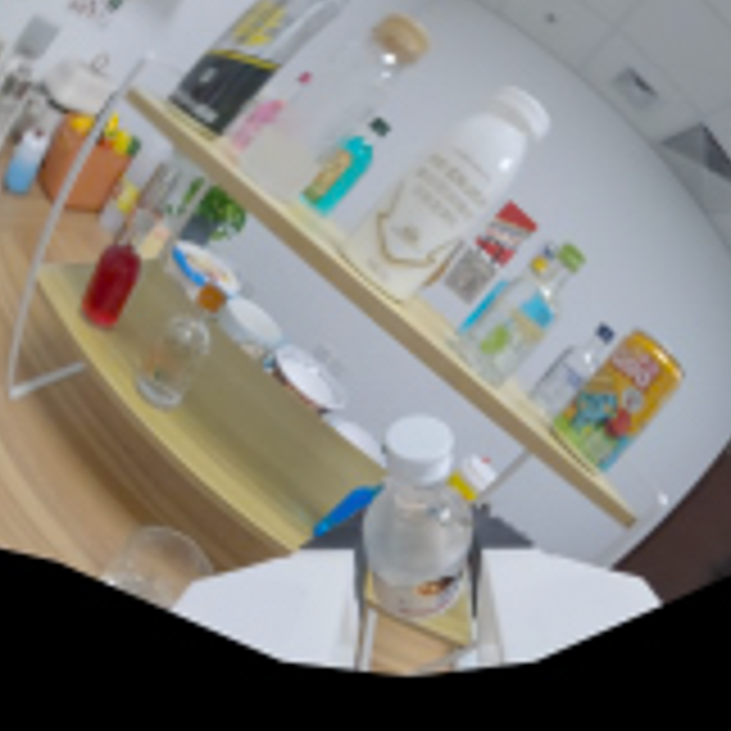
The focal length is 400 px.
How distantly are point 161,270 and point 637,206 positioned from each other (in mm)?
2304

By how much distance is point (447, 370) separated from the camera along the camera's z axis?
0.203 m

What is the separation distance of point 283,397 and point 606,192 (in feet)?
6.962

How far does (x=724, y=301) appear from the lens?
1.743m

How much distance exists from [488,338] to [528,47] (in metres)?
2.347

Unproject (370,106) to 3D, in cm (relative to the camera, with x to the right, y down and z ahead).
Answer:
(-0.1, -15.7, 20.6)

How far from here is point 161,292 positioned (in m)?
0.386

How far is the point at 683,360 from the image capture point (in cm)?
188.3

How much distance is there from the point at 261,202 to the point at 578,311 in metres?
2.096

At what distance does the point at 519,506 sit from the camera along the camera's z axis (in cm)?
225.1

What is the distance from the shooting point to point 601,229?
177.1cm

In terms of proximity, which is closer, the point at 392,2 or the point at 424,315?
the point at 424,315

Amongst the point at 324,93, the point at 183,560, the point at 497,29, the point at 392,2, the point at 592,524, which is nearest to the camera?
the point at 324,93

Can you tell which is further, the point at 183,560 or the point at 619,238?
the point at 619,238

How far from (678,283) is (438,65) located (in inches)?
74.55

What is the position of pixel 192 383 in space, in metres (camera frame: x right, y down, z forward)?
(-0.149, 0.019, 0.319)

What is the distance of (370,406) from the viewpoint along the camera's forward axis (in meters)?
2.194

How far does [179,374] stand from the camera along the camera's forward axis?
0.254 m

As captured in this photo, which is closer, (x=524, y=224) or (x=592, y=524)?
(x=524, y=224)

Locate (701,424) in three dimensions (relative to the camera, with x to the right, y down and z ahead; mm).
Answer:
(2253, 493, 1962)

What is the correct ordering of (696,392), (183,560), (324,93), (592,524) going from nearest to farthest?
(324,93)
(183,560)
(696,392)
(592,524)

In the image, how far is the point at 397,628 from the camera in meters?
0.435

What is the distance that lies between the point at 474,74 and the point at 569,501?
103.47 inches
